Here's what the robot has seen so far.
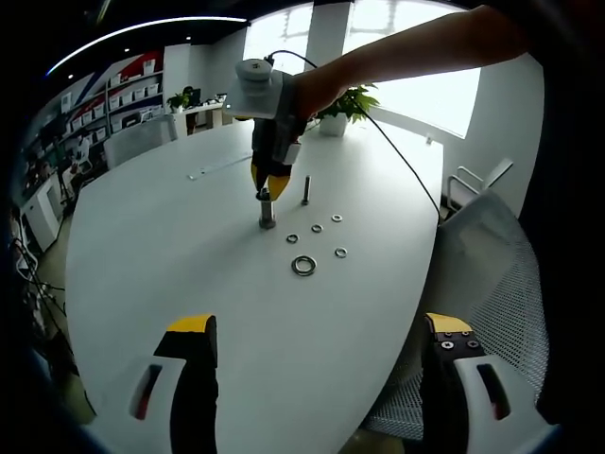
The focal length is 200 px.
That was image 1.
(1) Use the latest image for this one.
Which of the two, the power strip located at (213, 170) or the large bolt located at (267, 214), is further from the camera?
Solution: Of the power strip located at (213, 170) and the large bolt located at (267, 214), the more distant from the viewpoint is the power strip.
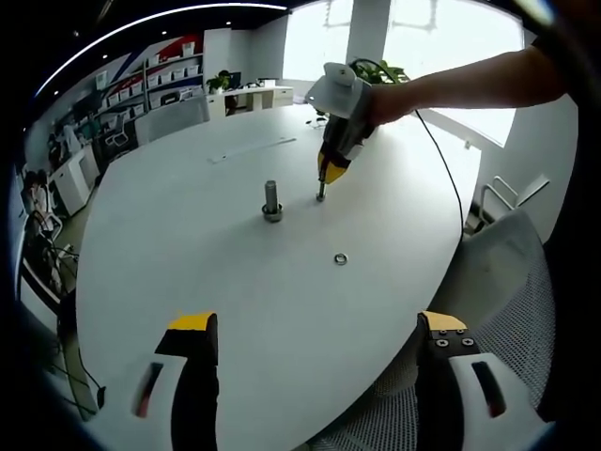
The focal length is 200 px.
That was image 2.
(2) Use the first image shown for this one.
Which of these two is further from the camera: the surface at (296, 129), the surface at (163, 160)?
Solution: For the surface at (296, 129) versus the surface at (163, 160), the deeper object is the surface at (163, 160).
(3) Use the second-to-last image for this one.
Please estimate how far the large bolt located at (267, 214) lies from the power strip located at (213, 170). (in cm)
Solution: Measured in 3D, the distance from the large bolt located at (267, 214) to the power strip located at (213, 170) is 31.2 cm.
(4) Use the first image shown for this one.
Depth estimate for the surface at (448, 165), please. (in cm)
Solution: The scene depth at the surface at (448, 165) is 197.7 cm.
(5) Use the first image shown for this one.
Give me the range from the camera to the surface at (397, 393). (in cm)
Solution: The z-distance from the camera to the surface at (397, 393) is 14.9 cm.
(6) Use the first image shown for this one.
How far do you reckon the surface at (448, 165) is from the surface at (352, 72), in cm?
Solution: The distance separating the surface at (448, 165) and the surface at (352, 72) is roughly 248.1 cm.
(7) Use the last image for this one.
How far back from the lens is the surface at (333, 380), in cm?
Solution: The surface at (333, 380) appears at a camera distance of 16.3 cm.
